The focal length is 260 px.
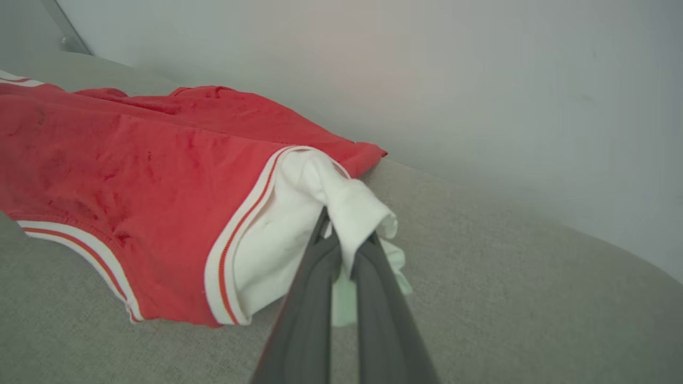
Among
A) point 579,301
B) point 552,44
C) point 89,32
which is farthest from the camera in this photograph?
point 89,32

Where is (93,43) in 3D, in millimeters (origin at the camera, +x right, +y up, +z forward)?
(-699, 414, 710)

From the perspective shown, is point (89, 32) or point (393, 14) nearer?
point (393, 14)

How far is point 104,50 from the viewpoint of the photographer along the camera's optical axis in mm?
711

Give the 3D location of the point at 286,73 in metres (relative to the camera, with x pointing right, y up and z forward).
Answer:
(-0.100, 0.218, 0.492)

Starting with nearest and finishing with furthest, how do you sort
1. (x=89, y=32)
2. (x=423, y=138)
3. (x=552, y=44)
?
1. (x=552, y=44)
2. (x=423, y=138)
3. (x=89, y=32)

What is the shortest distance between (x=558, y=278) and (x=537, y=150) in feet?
0.758

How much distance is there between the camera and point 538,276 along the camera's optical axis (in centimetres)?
24.3

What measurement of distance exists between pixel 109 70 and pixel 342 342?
1.805 feet

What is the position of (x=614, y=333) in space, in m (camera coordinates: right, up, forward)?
(0.242, -0.128, 0.214)

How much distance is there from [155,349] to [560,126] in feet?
1.699

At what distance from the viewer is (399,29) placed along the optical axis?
14.15 inches

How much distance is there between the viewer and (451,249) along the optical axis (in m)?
0.252

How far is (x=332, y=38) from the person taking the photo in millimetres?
408

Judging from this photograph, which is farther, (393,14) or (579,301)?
(393,14)

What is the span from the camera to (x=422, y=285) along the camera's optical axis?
0.737ft

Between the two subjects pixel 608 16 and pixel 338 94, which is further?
pixel 338 94

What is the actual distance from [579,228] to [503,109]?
28.5 cm

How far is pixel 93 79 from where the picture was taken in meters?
0.395

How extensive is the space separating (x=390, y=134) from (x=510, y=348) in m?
0.372

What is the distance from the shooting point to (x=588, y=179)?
39.3cm

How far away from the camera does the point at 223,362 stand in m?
0.178

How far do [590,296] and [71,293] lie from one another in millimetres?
451
